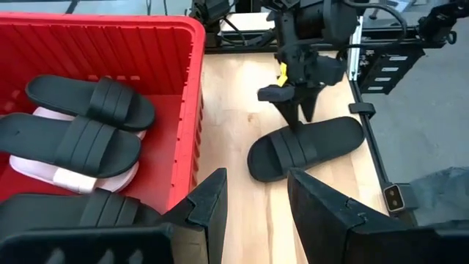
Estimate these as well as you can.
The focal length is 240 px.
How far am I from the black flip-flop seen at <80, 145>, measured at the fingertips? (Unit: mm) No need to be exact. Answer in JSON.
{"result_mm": 401}
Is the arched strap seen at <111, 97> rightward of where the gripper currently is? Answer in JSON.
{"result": false}
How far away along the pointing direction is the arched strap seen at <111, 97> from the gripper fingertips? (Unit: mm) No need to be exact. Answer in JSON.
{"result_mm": 353}
